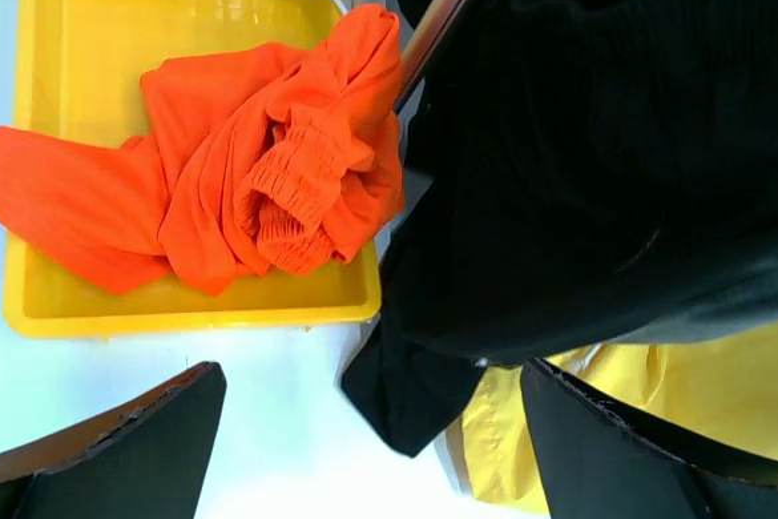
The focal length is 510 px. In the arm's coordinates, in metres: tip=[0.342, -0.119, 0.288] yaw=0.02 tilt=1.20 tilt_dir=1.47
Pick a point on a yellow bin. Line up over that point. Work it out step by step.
Yellow bin: pixel (87, 39)
Spot straight below the gripper: (269, 432)
Gap right in the image ≈ -0.171 m
Gap up in the image ≈ 0.320 m
Image right, in the arm's axes = (cos(yaw), sin(yaw)) = (cos(0.02), sin(0.02)) = (1.000, 0.020)
Image up, in the arm's axes = (-sin(yaw), cos(yaw)) = (-0.020, 1.000)
Move = gap right × image right + gap up × image up = -0.171 × (1.000, 0.020) + 0.320 × (-0.020, 1.000) = (-0.177, 0.317) m
Target = tip + move = (0.342, -0.119) + (-0.177, 0.317) = (0.165, 0.198) m
Length of the move = √((-0.177)² + 0.317²) = 0.363 m
Lined up before moving (within 0.02 m)? 0.363 ≥ 0.02, so no
